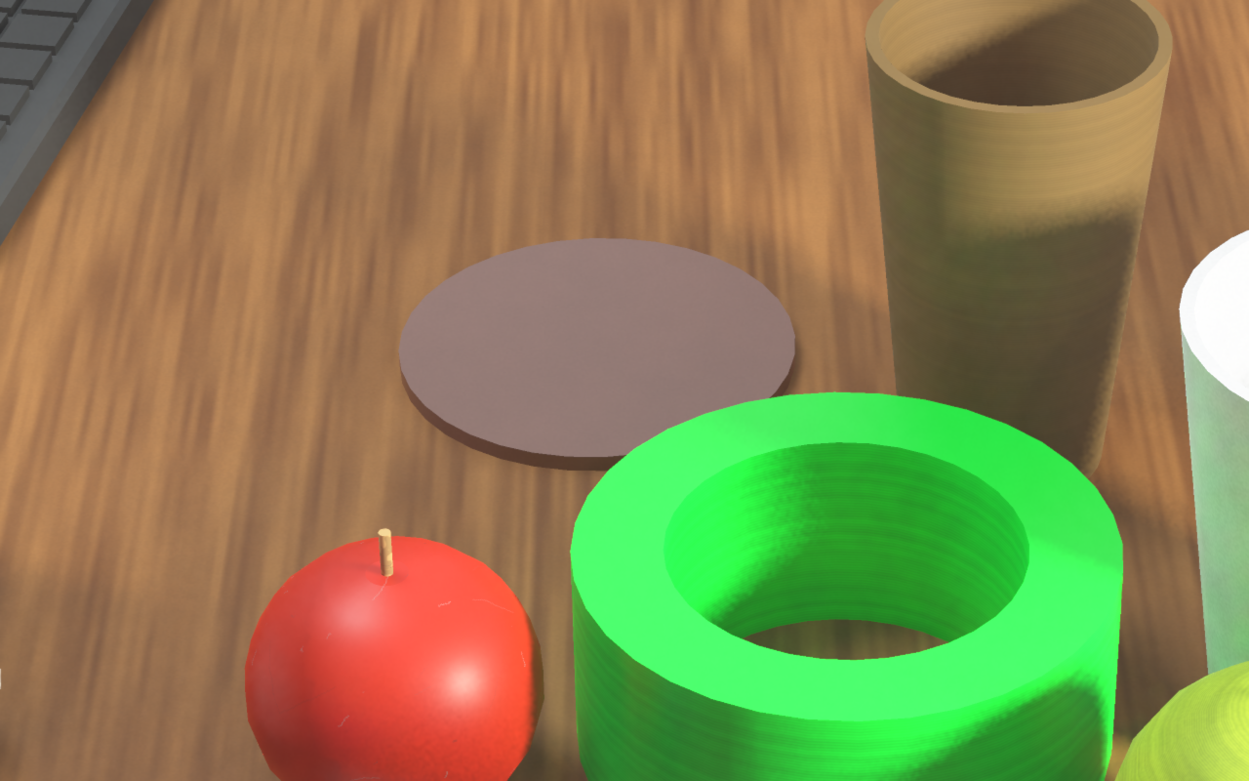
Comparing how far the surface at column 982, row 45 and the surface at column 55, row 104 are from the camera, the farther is the surface at column 55, row 104.
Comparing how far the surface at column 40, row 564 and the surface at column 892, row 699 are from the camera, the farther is the surface at column 40, row 564.
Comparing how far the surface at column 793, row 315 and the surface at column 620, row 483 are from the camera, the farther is the surface at column 793, row 315.
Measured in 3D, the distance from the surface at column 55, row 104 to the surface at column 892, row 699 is 0.366 metres.
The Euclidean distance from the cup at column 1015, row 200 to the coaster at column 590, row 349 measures 0.144 metres.
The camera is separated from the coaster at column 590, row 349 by 0.947 metres.
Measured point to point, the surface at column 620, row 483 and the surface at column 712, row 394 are 0.109 metres apart.
